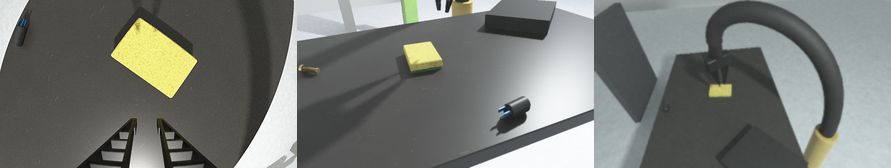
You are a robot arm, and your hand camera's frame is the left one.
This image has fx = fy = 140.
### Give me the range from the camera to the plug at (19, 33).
185mm.

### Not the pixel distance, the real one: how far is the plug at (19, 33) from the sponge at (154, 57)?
261mm.

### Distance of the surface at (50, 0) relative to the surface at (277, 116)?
2233mm.

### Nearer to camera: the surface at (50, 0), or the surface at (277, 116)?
The surface at (50, 0).

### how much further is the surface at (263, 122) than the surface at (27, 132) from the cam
1064mm.

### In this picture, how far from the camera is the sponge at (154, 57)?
206mm.

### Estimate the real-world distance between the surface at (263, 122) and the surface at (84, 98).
1865mm.

